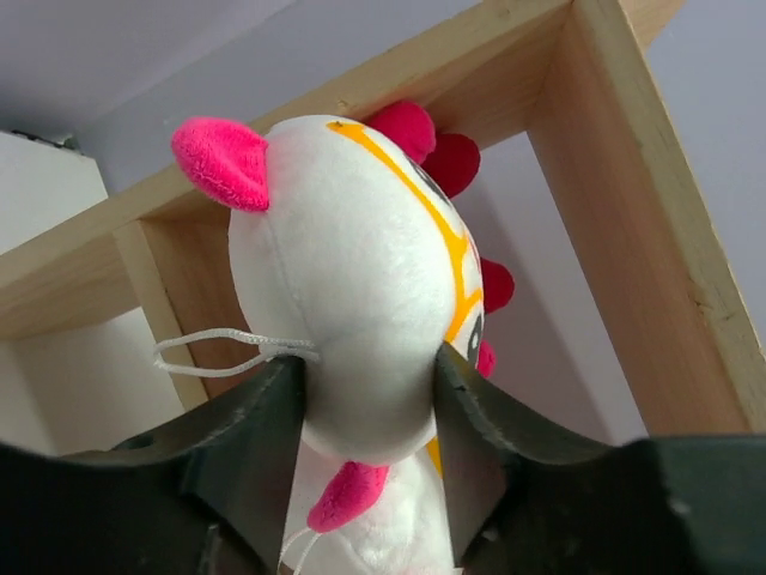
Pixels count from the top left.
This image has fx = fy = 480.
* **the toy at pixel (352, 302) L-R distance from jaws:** 4mm to the left
